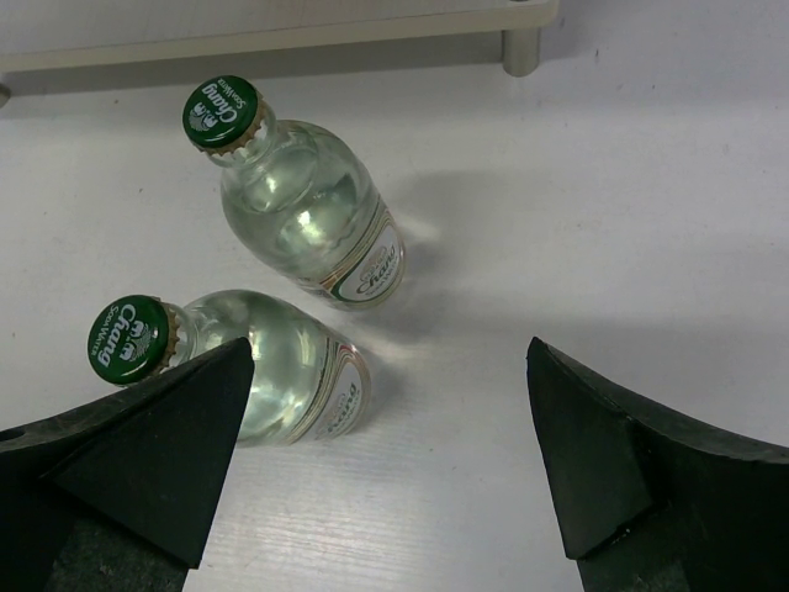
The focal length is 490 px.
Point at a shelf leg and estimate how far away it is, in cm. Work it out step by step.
Pixel: (522, 42)
Opposite edges: (503, 52), (539, 52)
Size in pixels = 539 - 503 = 36 px
Actual size ≈ 2.3 cm
Distance = focal length · actual size / size in pixels = 490 · 2.3 / 36 = 31.3 cm
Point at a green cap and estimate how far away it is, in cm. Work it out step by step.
Pixel: (132, 338)
Opposite edges: (89, 357), (173, 320)
Size in pixels = √((173 - 89)² + (357 - 320)²) = 92 px
Actual size ≈ 2.7 cm
Distance = focal length · actual size / size in pixels = 490 · 2.7 / 92 = 14.4 cm
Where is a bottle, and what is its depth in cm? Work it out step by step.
Pixel: (305, 206)
Opposite edges: (238, 237), (347, 148)
Size in pixels = √((347 - 238)² + (237 - 148)²) = 141 px
Actual size ≈ 5.8 cm
Distance = focal length · actual size / size in pixels = 490 · 5.8 / 141 = 20.2 cm
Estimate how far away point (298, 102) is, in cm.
36.1
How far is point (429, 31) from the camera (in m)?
0.287
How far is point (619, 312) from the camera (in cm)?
27.4
